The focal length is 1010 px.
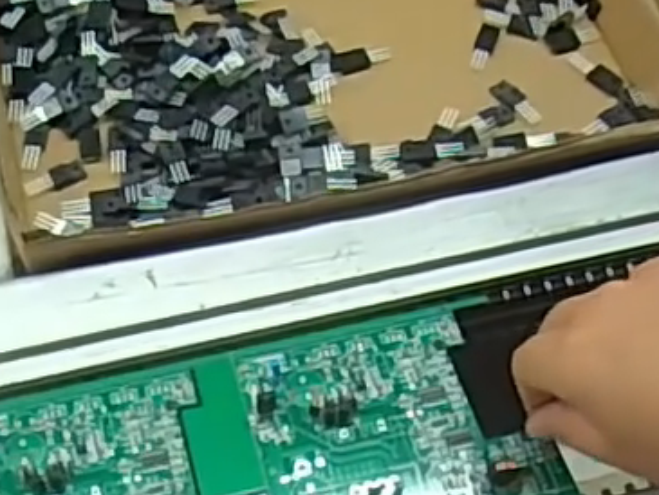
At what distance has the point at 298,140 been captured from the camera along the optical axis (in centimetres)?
45.9

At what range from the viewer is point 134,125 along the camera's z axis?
0.463 m

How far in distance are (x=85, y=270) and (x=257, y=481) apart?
0.114 metres

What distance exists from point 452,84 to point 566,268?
0.114 m

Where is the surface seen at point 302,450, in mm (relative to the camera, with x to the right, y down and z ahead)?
(-10, 77, 380)

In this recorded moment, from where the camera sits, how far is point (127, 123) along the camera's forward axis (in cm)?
46.5

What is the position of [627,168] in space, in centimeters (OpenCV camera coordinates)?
(13.1, -3.4, 45.9)

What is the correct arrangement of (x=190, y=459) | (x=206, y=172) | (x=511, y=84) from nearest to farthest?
(x=190, y=459) → (x=206, y=172) → (x=511, y=84)

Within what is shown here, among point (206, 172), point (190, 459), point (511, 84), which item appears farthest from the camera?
point (511, 84)

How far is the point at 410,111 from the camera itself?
48.6 cm

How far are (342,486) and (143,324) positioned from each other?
101mm

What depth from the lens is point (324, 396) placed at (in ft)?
1.291

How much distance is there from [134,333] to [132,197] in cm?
7.3

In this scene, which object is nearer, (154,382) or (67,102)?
(154,382)

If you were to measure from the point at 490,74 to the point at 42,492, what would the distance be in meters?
0.291

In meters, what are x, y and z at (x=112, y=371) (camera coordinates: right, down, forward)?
(-0.086, 0.049, 0.396)

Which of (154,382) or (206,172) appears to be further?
(206,172)

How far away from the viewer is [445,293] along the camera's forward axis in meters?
0.423

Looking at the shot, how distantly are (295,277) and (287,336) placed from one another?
24 millimetres

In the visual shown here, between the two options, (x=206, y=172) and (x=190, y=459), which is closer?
(x=190, y=459)

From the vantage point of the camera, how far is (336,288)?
1.360 ft

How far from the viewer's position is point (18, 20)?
48.5cm

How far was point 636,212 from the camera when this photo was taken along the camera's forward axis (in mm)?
445
